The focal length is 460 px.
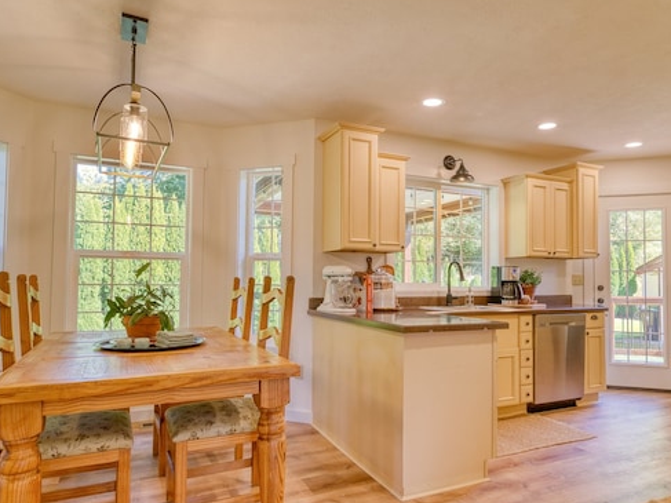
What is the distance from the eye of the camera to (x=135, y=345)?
7.33 feet

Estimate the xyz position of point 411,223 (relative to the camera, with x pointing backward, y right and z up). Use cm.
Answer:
(-435, 74, 26)

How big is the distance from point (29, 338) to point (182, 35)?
5.94ft

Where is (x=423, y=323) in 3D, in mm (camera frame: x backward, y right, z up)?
(-2443, 483, -390)

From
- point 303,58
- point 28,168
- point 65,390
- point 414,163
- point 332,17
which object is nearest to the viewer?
point 65,390

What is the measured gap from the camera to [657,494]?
2.31 meters

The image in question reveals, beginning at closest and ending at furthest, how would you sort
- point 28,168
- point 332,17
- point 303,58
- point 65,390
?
point 65,390, point 332,17, point 303,58, point 28,168

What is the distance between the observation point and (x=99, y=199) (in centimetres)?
386

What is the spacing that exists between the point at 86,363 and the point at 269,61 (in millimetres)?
2000

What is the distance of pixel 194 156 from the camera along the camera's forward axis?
4.08 meters

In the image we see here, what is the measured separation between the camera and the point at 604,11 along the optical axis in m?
2.21

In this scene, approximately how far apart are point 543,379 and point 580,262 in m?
1.76

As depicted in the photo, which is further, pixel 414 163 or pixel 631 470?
pixel 414 163

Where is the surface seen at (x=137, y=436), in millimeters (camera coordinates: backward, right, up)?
(-3361, -1416, -1328)

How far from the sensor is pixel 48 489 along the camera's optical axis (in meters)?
2.53

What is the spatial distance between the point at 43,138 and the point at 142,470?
102 inches

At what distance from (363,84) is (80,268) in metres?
2.63

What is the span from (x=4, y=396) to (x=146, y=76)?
234 cm

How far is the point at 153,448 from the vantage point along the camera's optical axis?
118 inches

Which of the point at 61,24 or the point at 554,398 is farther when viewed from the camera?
the point at 554,398

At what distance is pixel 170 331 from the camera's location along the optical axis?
252cm

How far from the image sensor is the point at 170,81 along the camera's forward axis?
3248 mm

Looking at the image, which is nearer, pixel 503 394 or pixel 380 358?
pixel 380 358
